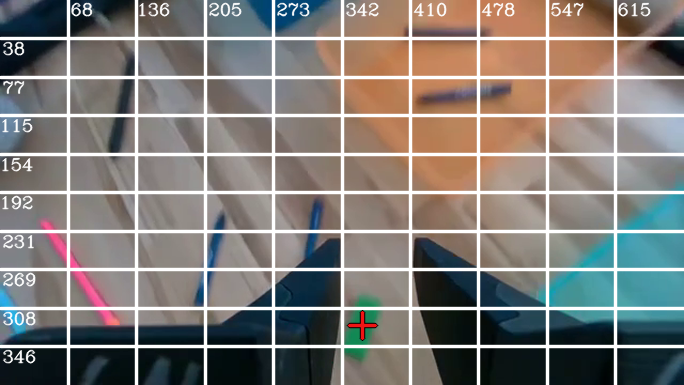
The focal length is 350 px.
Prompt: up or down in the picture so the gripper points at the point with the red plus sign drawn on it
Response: Needs to go down.

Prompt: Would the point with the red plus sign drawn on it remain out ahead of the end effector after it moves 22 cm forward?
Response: no

